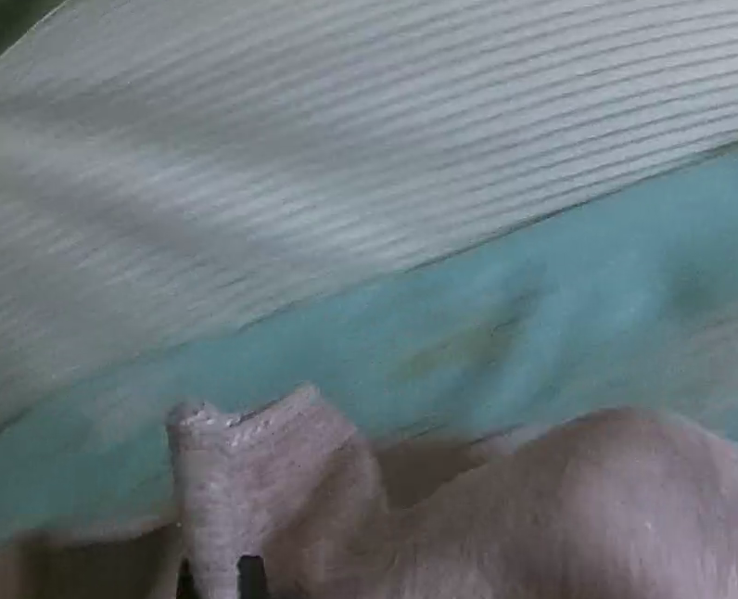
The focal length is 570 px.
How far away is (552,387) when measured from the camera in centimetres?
26.0

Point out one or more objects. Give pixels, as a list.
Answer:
- sleeve cuff (222, 466)

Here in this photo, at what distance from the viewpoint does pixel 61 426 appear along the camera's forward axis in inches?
15.36

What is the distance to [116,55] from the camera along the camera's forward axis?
1.025 feet

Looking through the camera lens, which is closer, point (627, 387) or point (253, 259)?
point (627, 387)

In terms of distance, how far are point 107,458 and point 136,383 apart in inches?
2.43

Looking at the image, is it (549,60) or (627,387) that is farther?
(549,60)

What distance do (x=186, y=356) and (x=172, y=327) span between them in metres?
0.037

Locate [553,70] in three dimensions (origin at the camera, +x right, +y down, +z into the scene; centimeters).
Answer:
(13.2, -15.8, 35.2)

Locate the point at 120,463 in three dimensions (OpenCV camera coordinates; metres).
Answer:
(-0.167, 0.109, 0.345)

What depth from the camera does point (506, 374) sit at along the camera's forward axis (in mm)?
279

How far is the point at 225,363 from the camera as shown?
0.373 meters

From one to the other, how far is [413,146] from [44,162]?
244 millimetres

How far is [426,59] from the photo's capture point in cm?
34.3

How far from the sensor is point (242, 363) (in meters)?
0.367

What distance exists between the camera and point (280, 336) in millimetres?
370

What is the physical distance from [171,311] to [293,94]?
184 millimetres

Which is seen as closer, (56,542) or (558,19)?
(56,542)
